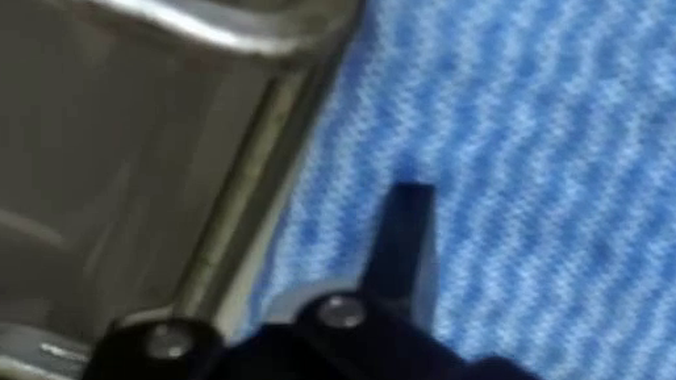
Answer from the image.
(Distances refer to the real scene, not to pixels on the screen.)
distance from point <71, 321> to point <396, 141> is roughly 9.9 cm
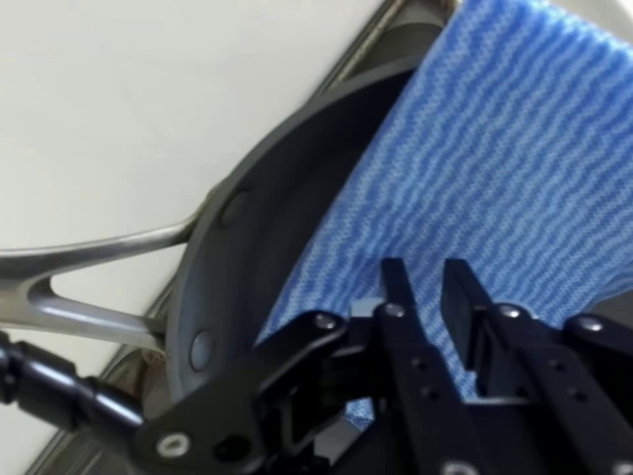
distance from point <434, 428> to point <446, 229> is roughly 9.7 cm
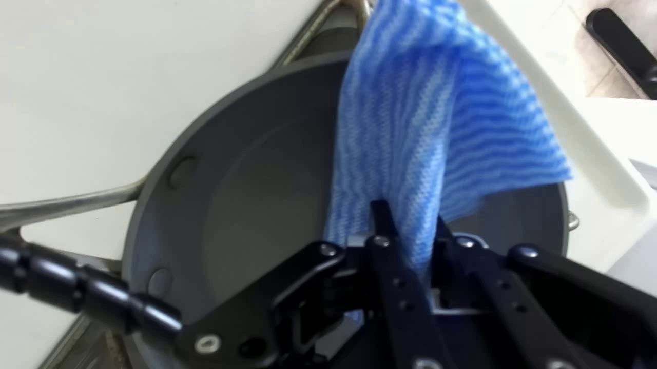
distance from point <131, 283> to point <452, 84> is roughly 15.0 cm
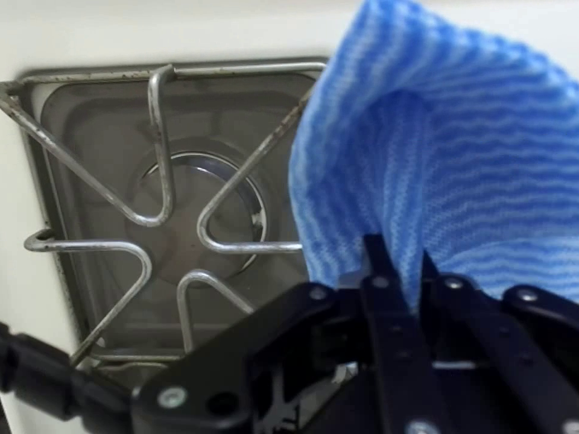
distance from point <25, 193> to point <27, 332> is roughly 11.9 cm
